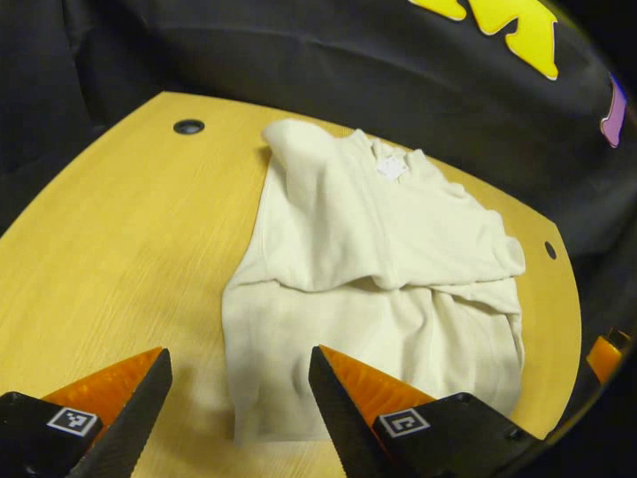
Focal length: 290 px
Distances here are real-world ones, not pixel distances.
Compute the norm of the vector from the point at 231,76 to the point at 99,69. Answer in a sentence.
From the point at 231,76 to the point at 99,69 it is 35 cm.
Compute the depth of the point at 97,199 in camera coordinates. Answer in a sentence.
Looking through the camera, the point at 97,199 is about 30 cm away.
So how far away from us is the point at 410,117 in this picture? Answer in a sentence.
From the viewpoint of this photo, the point at 410,117 is 46 cm away.
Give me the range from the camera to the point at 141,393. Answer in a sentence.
Relative to the camera, the point at 141,393 sits at a depth of 8 cm.
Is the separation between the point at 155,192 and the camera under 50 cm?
yes
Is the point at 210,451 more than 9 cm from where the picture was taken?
yes
